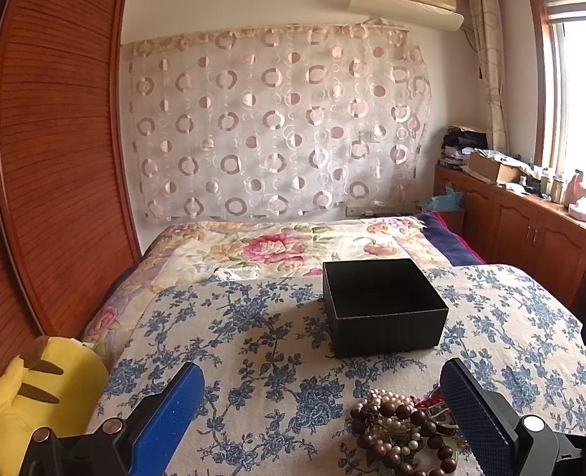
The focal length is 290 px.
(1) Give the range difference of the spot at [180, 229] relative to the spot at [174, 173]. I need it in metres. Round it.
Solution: -0.6 m, approximately.
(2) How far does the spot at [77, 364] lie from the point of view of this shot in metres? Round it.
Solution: Close to 0.4 m.
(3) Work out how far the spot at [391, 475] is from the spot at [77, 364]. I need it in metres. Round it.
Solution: That's roughly 0.6 m.
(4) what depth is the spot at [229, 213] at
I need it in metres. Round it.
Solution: 2.2 m or so.
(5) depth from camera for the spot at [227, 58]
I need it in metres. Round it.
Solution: I'd say 1.8 m.
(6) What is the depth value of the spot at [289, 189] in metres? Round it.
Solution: I'd say 2.2 m.
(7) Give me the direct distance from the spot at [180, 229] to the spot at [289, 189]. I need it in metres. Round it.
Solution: It comes to 1.0 m.
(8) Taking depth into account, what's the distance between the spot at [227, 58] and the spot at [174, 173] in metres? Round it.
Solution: About 0.9 m, straight-line.
